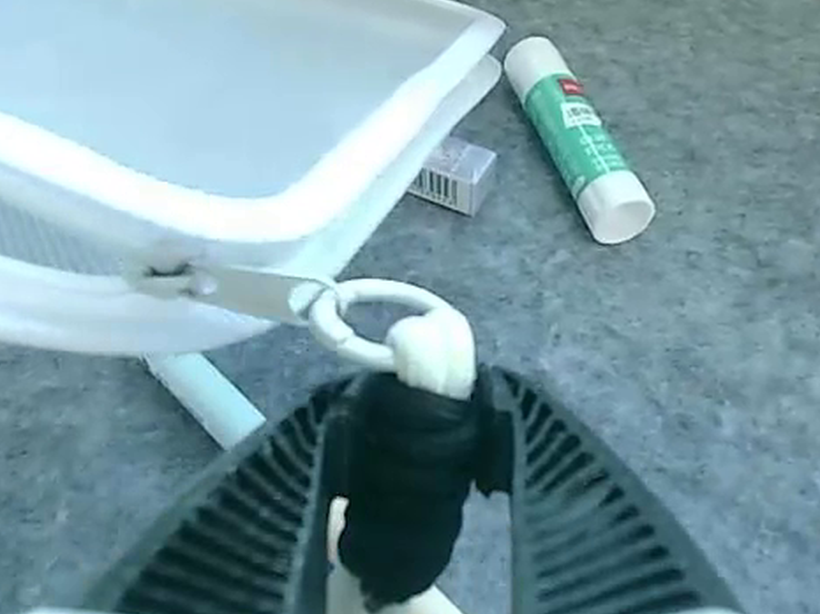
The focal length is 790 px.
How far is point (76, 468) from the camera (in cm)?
19.5
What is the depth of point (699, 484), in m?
0.194
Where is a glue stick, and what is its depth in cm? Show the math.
Pixel: (577, 152)
Endpoints: (549, 155), (602, 123)
Size in the image = sqrt((602 - 549)^2 + (155 - 123)^2) = 62 px
True size ≈ 1.9 cm
Distance from the camera = focal length * true size / size in the image = 790 * 1.9 / 62 = 24.2 cm
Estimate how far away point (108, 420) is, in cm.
20.3
